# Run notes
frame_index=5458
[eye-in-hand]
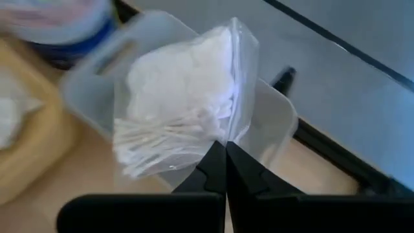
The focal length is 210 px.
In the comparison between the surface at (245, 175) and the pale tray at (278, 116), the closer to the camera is the surface at (245, 175).
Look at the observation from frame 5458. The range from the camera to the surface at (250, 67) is 13.7 centimetres.
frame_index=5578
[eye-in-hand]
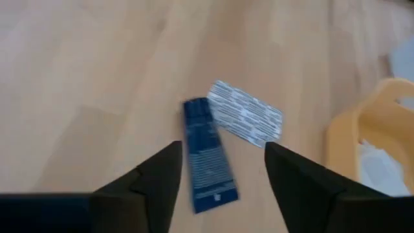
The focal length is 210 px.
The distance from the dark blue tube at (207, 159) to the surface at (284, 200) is 11.0 centimetres.
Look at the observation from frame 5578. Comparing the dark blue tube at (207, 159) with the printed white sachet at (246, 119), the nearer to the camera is the dark blue tube.
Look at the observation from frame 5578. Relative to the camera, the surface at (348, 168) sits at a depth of 19.4 centimetres.
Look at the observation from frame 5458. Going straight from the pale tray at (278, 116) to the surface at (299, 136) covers 7.1 centimetres.
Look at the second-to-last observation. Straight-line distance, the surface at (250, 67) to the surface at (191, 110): 5.0 centimetres.
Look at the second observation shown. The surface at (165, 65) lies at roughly 23.6 centimetres from the camera.
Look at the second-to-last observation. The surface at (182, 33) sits 24.1 centimetres from the camera.
